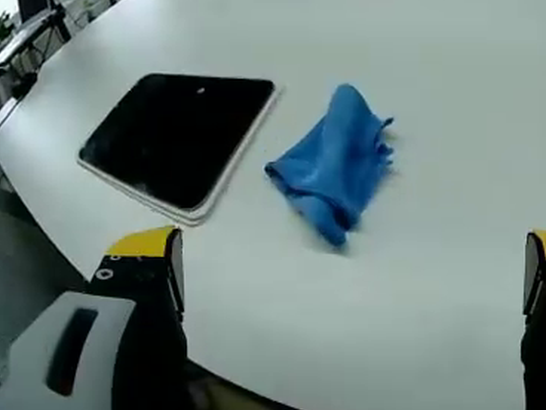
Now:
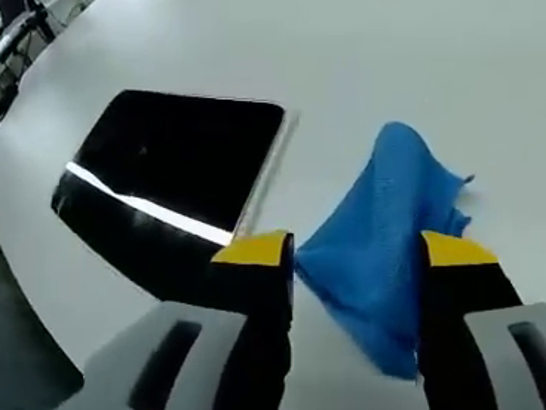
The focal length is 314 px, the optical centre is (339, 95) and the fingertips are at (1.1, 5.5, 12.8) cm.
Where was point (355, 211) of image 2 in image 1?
[313, 138]
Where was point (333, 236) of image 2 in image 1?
[296, 154]
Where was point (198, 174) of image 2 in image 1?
[204, 127]
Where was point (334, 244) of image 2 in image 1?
[296, 157]
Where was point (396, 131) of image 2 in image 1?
[343, 89]
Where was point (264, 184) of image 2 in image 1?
[253, 131]
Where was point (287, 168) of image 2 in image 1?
[270, 121]
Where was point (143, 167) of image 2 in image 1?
[161, 125]
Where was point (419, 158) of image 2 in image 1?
[354, 104]
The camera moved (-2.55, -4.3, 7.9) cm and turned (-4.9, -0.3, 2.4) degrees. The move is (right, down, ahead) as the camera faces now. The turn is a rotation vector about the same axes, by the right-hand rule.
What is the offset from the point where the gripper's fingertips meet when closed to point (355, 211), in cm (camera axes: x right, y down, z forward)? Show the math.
Match in image 1: (313, 138)
Lens distortion: small
Without the rotation = (313, 138) rotated by (4.9, 0.3, -2.4) degrees = (316, 112)
Parallax in y = 112 - 211 = -99 px
Pixels from centre = 112 - 95 = 17 px
Depth = (focal length · move down - pixels from centre · move ahead) / parallax = (314 · (-4.3) - 17 · 7.9) / (-99) = (-1350.2 - 134.3) / (-99) = -1484.5 / (-99) = 15.0 cm
Right of the camera ≈ 0.8 cm
Down from the camera ≈ 5.8 cm
Offset = (right, down, depth) - fingertips = (0.8, 5.8, 15.0) - (1.1, 5.5, 12.8) = (-0.3, 0.3, 2.2) cm
Between the fingers? no
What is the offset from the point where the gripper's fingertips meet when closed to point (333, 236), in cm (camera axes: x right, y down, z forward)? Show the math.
Match in image 1: (296, 154)
Lens distortion: too large to triangulate
Estimated depth ≈ 14.6 cm
Right of the camera ≈ -0.3 cm
Down from the camera ≈ 7.1 cm
Offset = (right, down, depth) - fingertips = (-0.3, 7.1, 14.6) - (1.1, 5.5, 12.8) = (-1.4, 1.6, 1.8) cm
Between the fingers? no
